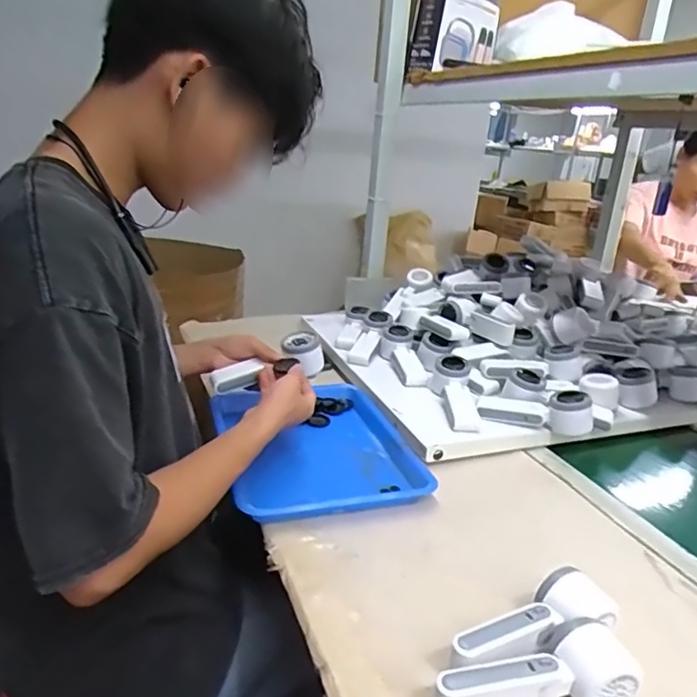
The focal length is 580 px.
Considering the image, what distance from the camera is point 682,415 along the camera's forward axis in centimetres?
99.7

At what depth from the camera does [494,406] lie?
0.898 m

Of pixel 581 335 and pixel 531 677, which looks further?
pixel 581 335

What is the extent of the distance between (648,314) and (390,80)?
28.70 inches

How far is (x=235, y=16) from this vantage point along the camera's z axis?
1.977ft

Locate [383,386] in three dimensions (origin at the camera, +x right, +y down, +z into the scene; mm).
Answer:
(60, 66, 1003)

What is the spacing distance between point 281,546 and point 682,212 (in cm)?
175.3

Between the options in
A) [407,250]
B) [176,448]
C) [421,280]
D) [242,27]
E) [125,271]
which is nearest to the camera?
[125,271]

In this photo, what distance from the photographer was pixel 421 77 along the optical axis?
1.171 metres

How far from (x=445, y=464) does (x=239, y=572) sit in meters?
0.309

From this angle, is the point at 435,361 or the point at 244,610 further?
the point at 435,361

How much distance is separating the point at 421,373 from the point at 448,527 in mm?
365

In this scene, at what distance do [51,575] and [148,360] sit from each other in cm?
20.4

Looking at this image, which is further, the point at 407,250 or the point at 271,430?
the point at 407,250

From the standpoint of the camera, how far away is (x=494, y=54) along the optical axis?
4.121 ft

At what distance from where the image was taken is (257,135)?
2.299 ft

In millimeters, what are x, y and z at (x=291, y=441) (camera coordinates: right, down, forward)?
(-78, 129, 805)

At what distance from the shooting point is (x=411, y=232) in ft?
9.417

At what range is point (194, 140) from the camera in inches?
24.51

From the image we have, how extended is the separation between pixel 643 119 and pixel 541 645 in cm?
143.5

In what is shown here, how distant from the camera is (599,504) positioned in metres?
0.743

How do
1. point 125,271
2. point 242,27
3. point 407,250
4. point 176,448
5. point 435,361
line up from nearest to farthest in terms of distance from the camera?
point 125,271 < point 242,27 < point 176,448 < point 435,361 < point 407,250

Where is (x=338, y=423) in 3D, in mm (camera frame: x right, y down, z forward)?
(-16, 117, 910)
